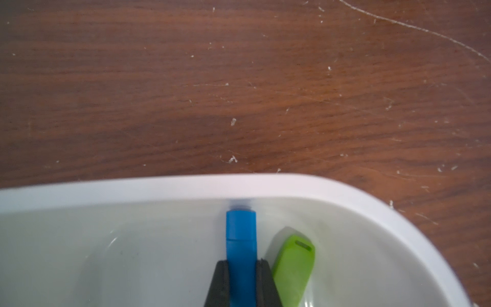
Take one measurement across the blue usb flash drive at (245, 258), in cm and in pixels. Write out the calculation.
Real size: about 1.5 cm
Edge pixels: (227, 258), (256, 258)
Size in pixels = 256 - 227 = 29 px
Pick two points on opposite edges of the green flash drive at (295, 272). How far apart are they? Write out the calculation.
Real size: about 2.1 cm
Edge pixels: (273, 264), (309, 278)
Size in pixels = sqrt((309 - 273)^2 + (278 - 264)^2) = 39 px
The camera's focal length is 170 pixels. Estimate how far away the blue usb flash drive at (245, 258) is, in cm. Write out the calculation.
Depth = focal length * real size / size in pixels = 170 * 1.5 / 29 = 8.8 cm
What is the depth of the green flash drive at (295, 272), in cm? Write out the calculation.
Depth = focal length * real size / size in pixels = 170 * 2.1 / 39 = 9.2 cm
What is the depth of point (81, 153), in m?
0.105
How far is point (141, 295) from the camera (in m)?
0.096
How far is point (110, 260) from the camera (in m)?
0.097
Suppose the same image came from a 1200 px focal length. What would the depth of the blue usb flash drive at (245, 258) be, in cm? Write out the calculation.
Depth = focal length * real size / size in pixels = 1200 * 1.5 / 29 = 62.1 cm
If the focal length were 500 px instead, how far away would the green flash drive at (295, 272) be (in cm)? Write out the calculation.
Depth = focal length * real size / size in pixels = 500 * 2.1 / 39 = 26.9 cm
